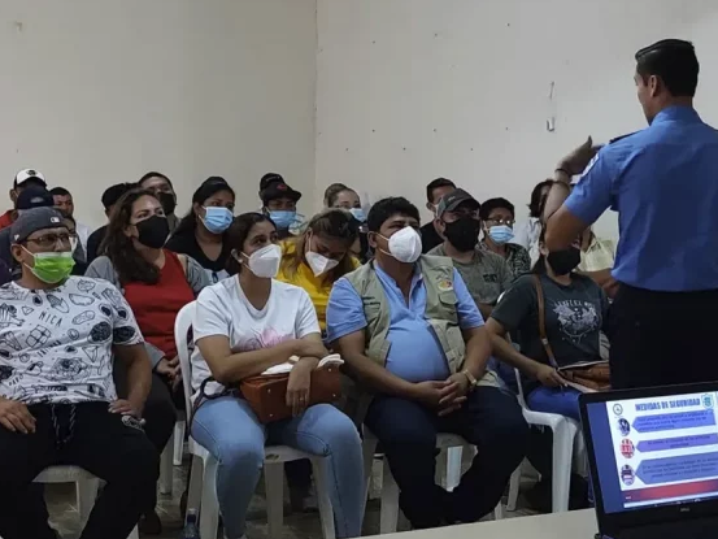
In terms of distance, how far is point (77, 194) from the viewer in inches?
252

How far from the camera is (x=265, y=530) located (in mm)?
3360

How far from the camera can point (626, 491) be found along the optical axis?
4.52ft

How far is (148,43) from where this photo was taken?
665 cm

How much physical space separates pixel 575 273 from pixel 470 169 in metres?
2.45

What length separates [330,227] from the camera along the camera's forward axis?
12.0ft

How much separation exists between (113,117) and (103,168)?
35 centimetres

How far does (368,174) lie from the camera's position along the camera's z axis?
6.98 metres

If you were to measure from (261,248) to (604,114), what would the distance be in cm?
252

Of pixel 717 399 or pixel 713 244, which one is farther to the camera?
pixel 713 244

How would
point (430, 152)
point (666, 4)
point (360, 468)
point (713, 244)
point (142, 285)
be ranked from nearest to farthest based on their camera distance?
point (713, 244) → point (360, 468) → point (142, 285) → point (666, 4) → point (430, 152)

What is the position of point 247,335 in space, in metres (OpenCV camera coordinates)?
(-0.35, 0.21, 3.08)

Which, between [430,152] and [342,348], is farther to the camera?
[430,152]

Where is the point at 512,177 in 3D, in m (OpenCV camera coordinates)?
(0.89, -0.53, 5.62)

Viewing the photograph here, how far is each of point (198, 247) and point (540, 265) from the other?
148 centimetres

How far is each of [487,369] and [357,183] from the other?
12.9 ft

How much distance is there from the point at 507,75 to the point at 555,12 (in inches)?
19.6

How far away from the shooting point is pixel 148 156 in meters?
6.69

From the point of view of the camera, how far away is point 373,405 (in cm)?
313

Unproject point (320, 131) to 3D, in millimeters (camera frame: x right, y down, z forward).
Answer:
(-297, -1053, 7467)

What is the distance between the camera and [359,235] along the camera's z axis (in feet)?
13.3

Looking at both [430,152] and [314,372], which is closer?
[314,372]

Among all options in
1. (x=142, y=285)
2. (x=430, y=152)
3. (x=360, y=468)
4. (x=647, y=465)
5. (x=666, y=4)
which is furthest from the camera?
(x=430, y=152)
